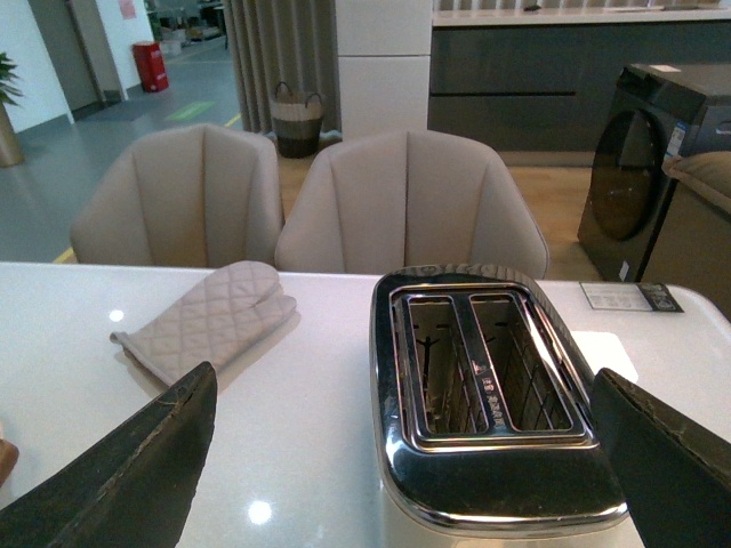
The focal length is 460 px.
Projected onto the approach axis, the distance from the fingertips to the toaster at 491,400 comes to 0.144 meters.
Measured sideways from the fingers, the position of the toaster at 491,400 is 0.075 meters right.
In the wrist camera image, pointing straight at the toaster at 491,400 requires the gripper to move down.
